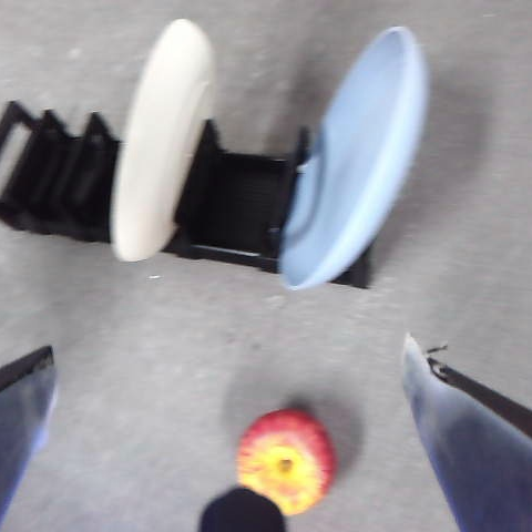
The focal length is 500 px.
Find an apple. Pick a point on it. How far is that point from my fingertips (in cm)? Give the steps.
Where the fingertips would meet: at (234, 360), depth ≈ 13.4 cm
Apple: at (286, 449), depth ≈ 34.4 cm
Forward = object depth - fingertip depth = 34.4 - 13.4 = 21.0 cm
Right of the fingertips ≈ 3.6 cm
Down from the fingertips ≈ 10.1 cm
Distance = √(forward² + right² + down²) = √(21.0² + 3.6² + 10.1²) = 23.6 cm
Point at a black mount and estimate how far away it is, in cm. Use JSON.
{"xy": [237, 194], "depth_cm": 49.6}
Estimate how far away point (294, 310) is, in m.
0.44
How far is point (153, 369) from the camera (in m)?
0.46
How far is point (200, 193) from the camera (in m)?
0.47
